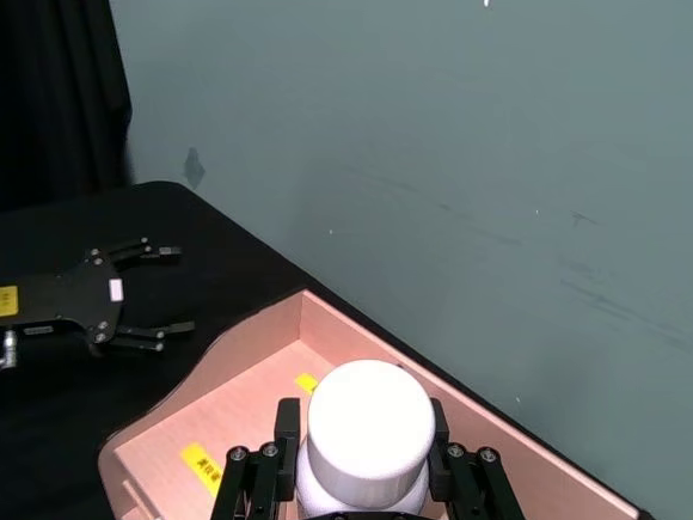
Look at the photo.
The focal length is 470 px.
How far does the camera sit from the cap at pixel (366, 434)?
Approximately 4.8 in.

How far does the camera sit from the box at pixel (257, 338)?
Approximately 14.9 in.

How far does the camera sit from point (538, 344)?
Approximately 17.8 in.

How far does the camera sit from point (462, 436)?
Approximately 12.8 in.

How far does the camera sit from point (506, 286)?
Approximately 18.0 in.

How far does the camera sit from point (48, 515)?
Approximately 13.6 in.

